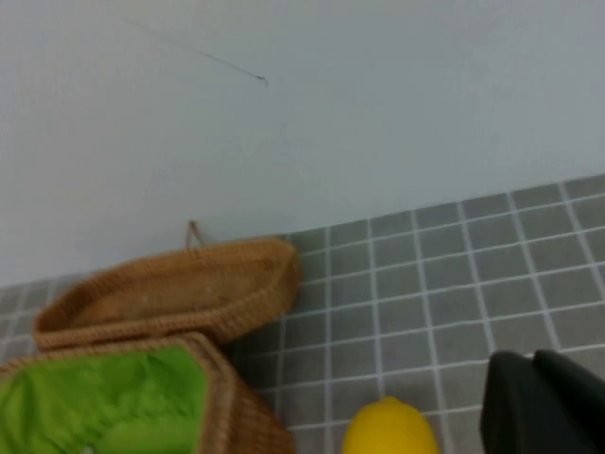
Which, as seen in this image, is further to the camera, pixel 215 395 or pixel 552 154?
pixel 552 154

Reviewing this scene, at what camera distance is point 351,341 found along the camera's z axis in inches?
21.66

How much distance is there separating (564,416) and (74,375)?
493 millimetres

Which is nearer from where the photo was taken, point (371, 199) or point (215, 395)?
point (215, 395)

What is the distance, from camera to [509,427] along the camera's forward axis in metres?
0.095

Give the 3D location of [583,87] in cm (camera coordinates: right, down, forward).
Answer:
(25.3, -13.6, 51.8)

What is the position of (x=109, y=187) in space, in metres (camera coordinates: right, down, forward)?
(-0.216, -0.058, 0.648)

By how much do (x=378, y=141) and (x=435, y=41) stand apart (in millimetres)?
114

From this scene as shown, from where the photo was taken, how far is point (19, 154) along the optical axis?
0.621 m

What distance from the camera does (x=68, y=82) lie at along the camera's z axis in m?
0.554

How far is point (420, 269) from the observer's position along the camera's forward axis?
578 mm

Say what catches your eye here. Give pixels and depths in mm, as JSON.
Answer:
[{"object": "lemon", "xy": [389, 430], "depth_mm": 408}]

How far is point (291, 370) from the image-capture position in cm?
55.4

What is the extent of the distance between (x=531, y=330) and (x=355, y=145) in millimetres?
240

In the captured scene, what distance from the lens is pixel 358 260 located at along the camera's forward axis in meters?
0.614

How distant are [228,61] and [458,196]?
281 millimetres

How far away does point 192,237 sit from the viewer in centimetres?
69.6
